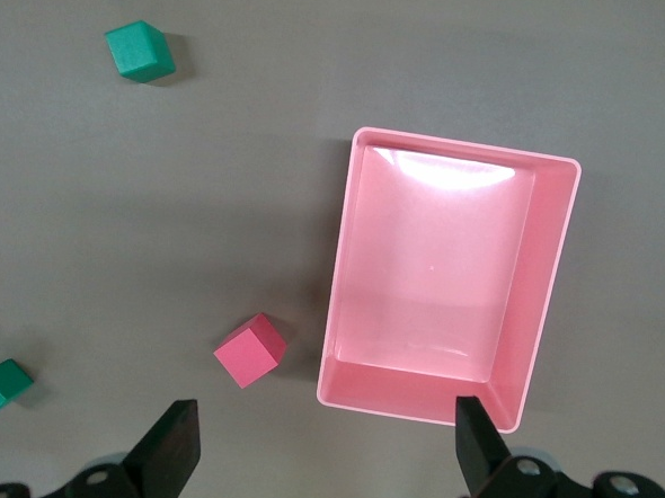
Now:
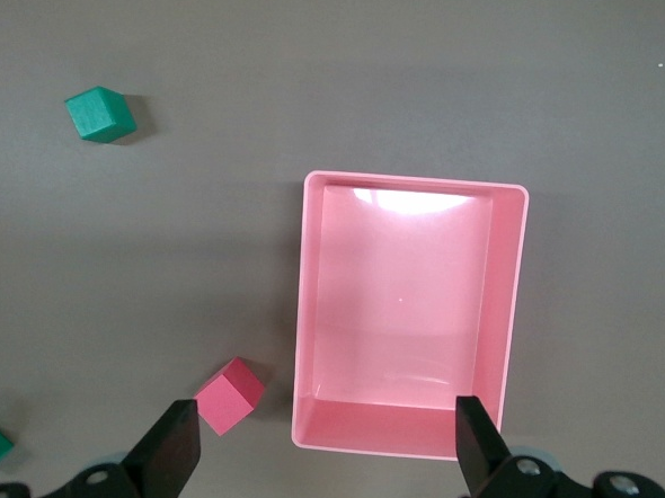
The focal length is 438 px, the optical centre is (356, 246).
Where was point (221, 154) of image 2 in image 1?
[262, 104]
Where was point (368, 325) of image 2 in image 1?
[396, 290]
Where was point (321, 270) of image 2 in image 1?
[355, 232]
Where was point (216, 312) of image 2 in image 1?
[245, 266]
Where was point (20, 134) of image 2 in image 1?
[54, 66]
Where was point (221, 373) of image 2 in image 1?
[247, 326]
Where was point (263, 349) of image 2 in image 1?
[288, 307]
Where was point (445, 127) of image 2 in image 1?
[496, 95]
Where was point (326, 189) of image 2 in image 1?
[367, 149]
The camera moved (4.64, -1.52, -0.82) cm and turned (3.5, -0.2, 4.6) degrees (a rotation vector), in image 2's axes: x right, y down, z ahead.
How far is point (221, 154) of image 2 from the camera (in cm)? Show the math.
Same point in image 1: (262, 104)
Lens distortion: small
Without the rotation = (262, 104) rotated by (-3.5, 0.2, -4.6) degrees = (255, 141)
Shift in x = 255 - 221 = 34 px
Pixels from centre = 255 - 356 = -101 px
Depth = (focal length * move right - pixels from centre * move ahead) / shift = (438 * 4.64 - (-101) * (-0.82)) / 34 = (2032.32 - 82.82) / 34 = 1949.5 / 34 = 57.3 cm
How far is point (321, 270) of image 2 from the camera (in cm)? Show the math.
Same point in image 1: (355, 232)
Lens distortion: small
Without the rotation = (355, 232) rotated by (-3.5, 0.2, -4.6) degrees = (356, 259)
Shift in x = 356 - 321 = 35 px
Pixels from centre = 356 - 356 = 0 px
Depth = (focal length * move right - pixels from centre * move ahead) / shift = (438 * 4.64 - 0 * (-0.82)) / 35 = (2032.32 - 0) / 35 = 2032.32 / 35 = 58.1 cm
